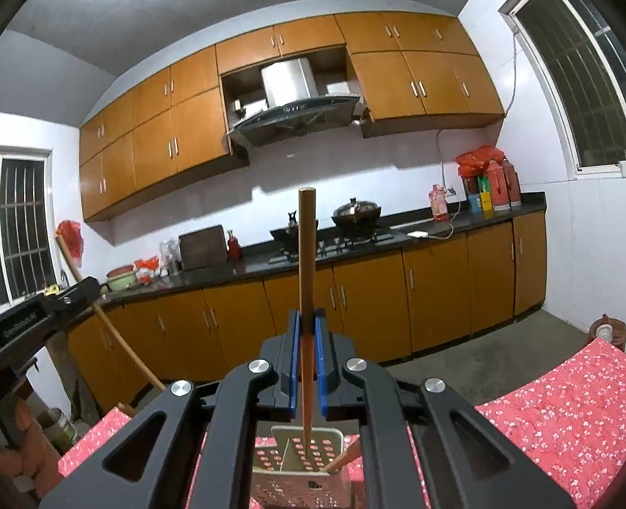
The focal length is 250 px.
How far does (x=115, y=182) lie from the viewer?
153.7 cm

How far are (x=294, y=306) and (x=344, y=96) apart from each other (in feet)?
4.162

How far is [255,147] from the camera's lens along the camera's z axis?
1816 millimetres

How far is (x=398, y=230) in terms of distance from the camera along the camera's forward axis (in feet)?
5.203

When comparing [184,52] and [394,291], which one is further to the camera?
[184,52]

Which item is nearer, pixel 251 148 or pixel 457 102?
pixel 457 102

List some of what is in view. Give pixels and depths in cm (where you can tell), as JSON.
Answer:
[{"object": "lidded wok", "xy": [357, 212], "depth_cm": 147.4}, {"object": "red floral tablecloth", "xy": [554, 417]}, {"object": "perforated metal utensil holder", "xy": [300, 486]}]

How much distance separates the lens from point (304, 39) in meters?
1.299

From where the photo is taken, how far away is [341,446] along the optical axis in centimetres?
20.6

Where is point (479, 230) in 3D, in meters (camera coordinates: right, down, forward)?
(0.975, -0.136, 1.243)

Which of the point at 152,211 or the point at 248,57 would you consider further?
the point at 152,211

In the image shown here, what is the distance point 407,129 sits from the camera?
163.4 centimetres

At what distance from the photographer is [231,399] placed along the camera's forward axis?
0.061m

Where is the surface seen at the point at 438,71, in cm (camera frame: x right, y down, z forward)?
(90.4, -129.9, 127.7)

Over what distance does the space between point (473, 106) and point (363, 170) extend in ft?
3.341

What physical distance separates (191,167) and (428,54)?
1896mm

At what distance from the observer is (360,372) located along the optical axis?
0.075 metres

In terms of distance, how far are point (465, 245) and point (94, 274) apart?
9.782ft
